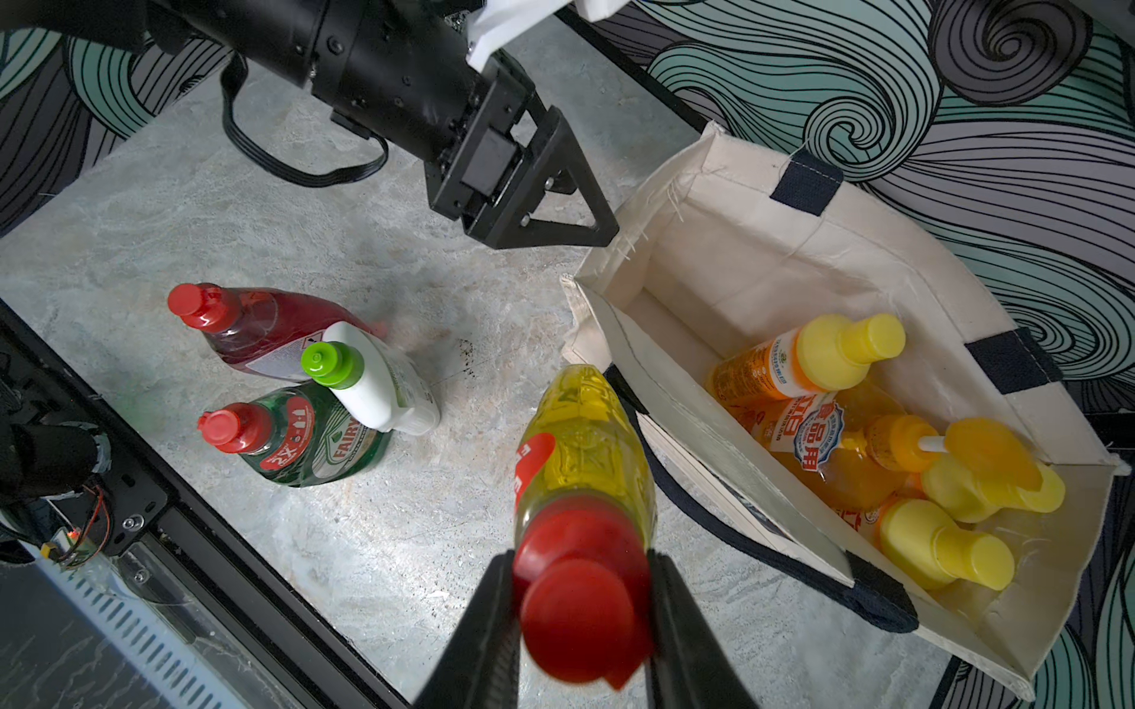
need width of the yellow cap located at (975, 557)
2.7 cm
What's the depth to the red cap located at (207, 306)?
26.2 cm
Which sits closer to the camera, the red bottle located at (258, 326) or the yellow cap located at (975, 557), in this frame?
The yellow cap
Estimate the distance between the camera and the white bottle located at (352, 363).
28.3 cm
